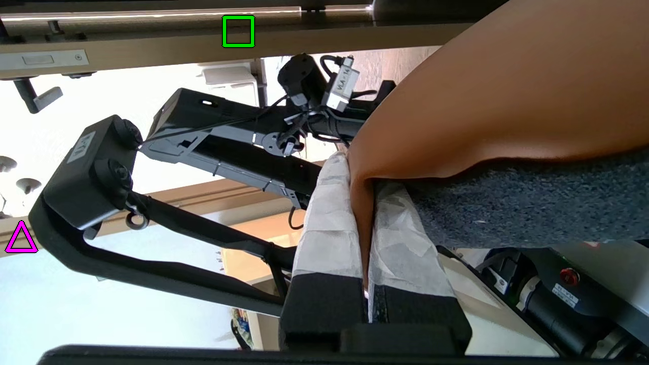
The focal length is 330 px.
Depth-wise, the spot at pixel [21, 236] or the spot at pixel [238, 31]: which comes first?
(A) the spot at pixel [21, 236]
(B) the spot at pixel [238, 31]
(B) the spot at pixel [238, 31]
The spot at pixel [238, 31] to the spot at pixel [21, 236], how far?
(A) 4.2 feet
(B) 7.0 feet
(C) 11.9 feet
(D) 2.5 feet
(A) 4.2 feet
